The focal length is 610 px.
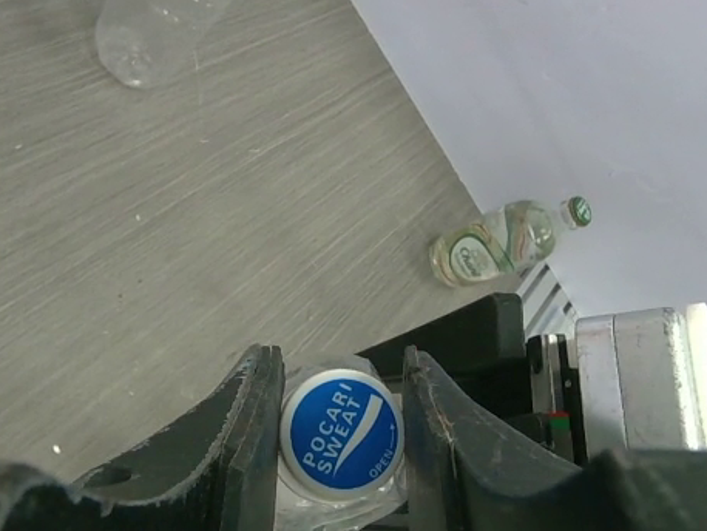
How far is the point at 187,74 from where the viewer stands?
20.50 inches

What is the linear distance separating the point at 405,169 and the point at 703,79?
299 mm

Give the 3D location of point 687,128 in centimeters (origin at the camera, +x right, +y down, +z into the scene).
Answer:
(33.5, -13.7, 60.6)

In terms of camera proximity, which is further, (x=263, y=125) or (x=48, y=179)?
(x=263, y=125)

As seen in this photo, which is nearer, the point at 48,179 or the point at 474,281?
the point at 48,179

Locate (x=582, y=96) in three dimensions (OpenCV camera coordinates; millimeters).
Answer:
(242, -178, 643)

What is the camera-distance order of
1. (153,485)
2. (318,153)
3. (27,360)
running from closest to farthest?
(153,485)
(27,360)
(318,153)

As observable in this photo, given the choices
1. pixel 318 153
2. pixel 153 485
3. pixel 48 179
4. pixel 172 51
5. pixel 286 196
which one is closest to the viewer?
pixel 153 485

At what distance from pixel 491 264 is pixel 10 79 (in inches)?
16.93

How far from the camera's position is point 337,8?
26.42 inches

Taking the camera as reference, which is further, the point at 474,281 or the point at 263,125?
the point at 474,281

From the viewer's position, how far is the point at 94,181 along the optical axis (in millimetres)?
443

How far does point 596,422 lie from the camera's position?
0.14 metres

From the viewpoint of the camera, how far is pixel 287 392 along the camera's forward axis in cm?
13.0

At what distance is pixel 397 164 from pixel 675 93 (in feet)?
0.93

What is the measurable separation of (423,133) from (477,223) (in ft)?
0.52

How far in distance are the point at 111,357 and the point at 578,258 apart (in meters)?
0.56

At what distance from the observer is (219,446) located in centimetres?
8.4

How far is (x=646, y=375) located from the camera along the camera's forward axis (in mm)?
135

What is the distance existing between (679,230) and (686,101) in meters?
0.14

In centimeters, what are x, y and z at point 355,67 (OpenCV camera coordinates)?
(0.3, -21.4, 66.2)

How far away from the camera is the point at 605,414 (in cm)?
13.9

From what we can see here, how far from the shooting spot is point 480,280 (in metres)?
0.61
